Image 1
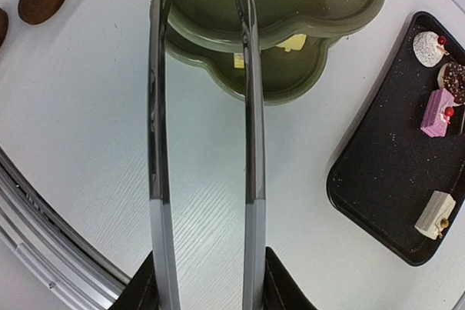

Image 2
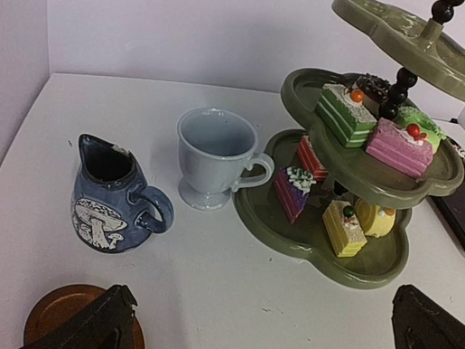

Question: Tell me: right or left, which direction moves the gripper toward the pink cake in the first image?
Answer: right

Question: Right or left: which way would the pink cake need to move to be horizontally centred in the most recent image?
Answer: left

